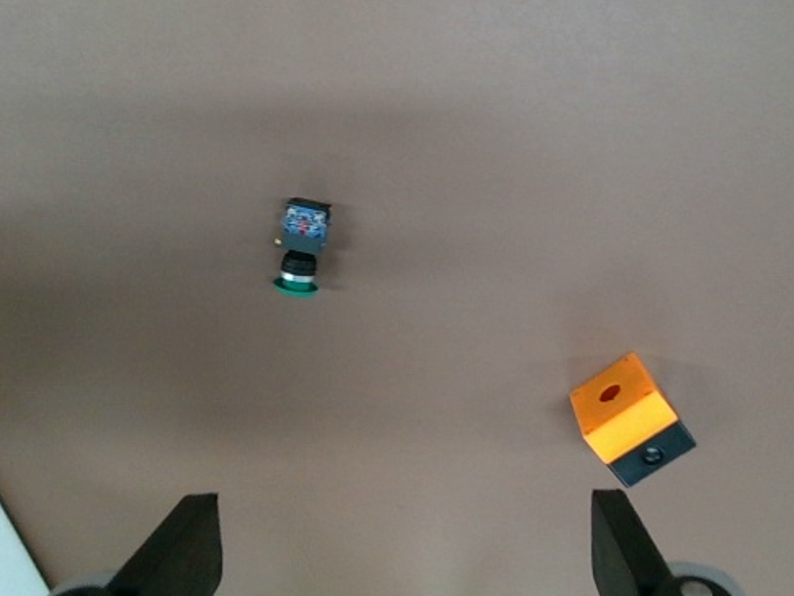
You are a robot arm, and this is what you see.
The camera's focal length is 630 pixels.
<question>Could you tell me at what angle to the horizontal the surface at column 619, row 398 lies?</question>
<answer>90°.</answer>
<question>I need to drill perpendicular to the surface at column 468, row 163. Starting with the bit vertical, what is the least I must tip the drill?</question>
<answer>0°.</answer>
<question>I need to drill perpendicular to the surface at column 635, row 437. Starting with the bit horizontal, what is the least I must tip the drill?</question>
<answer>88°.</answer>
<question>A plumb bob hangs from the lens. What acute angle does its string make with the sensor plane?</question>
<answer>69°.</answer>
